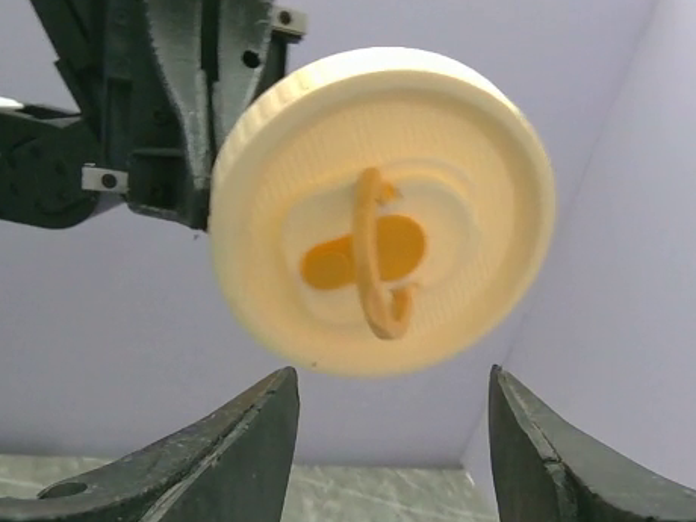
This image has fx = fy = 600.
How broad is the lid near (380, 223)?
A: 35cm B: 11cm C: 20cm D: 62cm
B
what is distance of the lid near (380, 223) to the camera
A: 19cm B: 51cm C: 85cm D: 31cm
A
